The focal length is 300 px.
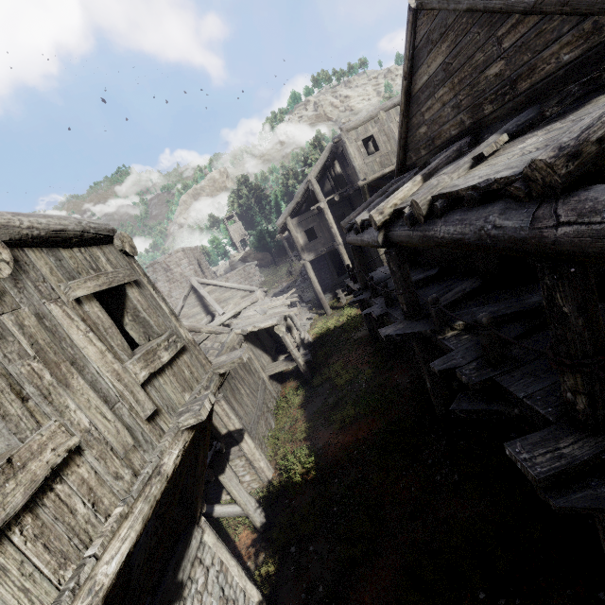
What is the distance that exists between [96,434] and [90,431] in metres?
0.07

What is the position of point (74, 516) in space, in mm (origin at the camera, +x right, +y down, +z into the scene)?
(-1779, 1669, 2357)

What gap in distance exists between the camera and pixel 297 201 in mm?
21422

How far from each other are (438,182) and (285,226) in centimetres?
1985

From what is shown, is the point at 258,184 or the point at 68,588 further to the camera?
the point at 258,184

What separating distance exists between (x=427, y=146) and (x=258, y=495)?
12625 millimetres

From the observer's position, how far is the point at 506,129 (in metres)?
4.74

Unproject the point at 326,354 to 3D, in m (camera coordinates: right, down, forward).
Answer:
(1.39, 3.02, 17.39)

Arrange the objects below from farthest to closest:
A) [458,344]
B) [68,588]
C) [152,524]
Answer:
[458,344] > [152,524] > [68,588]

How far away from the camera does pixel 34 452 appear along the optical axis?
2.28m

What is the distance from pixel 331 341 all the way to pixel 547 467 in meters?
15.5

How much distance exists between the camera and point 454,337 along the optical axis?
226 inches

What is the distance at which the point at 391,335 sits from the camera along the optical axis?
22.6 feet

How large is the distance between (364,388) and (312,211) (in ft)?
45.4

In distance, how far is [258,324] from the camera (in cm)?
1541

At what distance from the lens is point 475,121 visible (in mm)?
6211

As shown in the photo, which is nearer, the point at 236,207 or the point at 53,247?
the point at 53,247

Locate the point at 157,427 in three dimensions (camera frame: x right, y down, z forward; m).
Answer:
(-1.73, 1.49, 3.61)

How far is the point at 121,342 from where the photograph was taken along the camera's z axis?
3750 millimetres

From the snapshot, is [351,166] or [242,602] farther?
[351,166]

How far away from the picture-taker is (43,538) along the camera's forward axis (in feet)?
6.96

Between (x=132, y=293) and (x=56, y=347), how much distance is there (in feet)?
5.33

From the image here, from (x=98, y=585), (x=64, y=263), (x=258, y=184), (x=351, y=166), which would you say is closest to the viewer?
(x=98, y=585)
